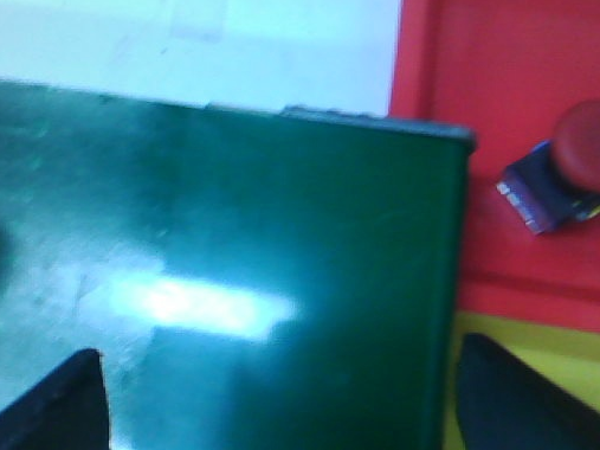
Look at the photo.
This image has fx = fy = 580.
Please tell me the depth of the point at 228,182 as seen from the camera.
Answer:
23.5 centimeters
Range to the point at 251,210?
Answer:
23.2 centimeters
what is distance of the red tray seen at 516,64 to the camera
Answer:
31.1 centimeters
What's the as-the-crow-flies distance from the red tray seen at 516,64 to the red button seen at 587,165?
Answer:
11.1 centimeters
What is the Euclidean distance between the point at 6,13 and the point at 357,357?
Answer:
27.9 centimeters
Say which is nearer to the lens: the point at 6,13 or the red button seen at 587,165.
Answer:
the red button seen at 587,165
